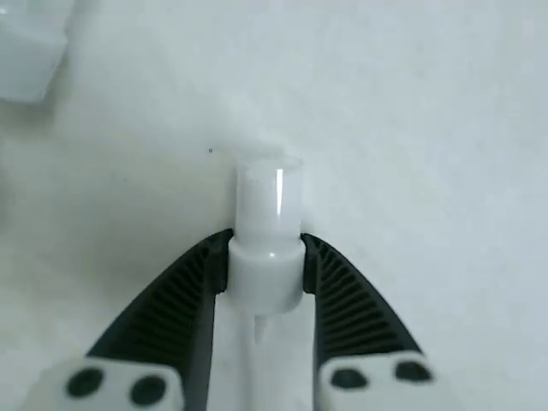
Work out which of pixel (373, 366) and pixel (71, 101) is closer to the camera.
Weighing pixel (373, 366) against pixel (71, 101) for camera distance, the nearer is pixel (373, 366).
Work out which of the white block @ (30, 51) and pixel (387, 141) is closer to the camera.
Weighing the white block @ (30, 51) against pixel (387, 141) for camera distance, the nearer is the white block @ (30, 51).
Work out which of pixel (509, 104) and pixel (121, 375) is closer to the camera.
Weighing pixel (509, 104) against pixel (121, 375) for camera distance, the nearer is pixel (121, 375).
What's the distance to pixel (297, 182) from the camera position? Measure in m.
Pixel (297, 182) lies at roughly 0.120 m from the camera.
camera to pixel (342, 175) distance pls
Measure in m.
In camera coordinates, pixel (342, 175) has a depth of 0.134 m.
